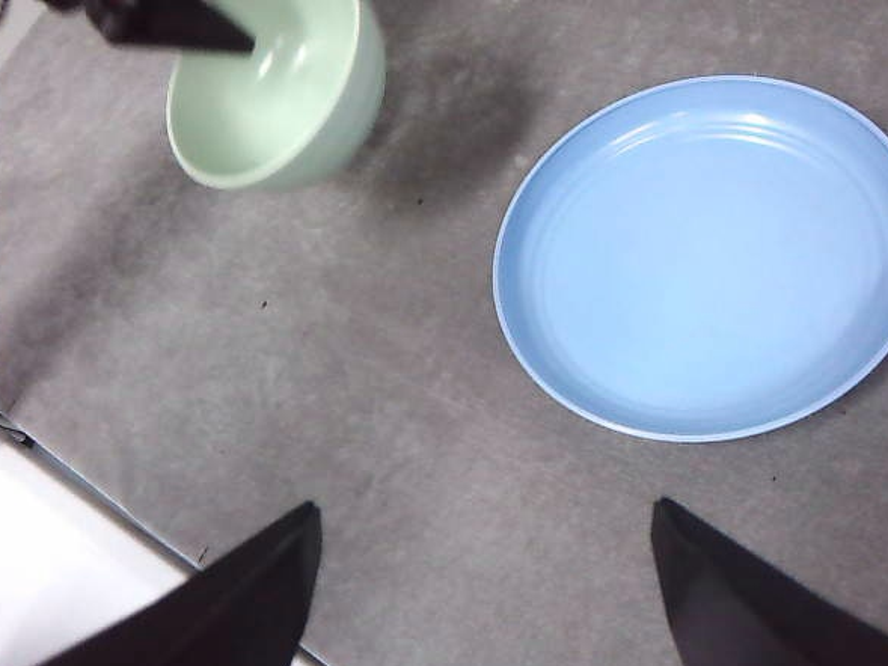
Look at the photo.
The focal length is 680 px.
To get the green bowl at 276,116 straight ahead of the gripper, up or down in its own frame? You'd move up.
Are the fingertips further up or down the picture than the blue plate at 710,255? In the picture, the fingertips appear further down.
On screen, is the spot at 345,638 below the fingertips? Yes.
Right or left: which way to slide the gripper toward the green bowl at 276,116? I'm going with left.
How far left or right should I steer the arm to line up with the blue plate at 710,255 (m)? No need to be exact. It's 0.12 meters right.
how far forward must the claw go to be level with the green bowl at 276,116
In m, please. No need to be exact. Still 0.32 meters.
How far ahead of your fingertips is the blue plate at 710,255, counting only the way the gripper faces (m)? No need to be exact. Roughly 0.24 meters ahead of the tips.
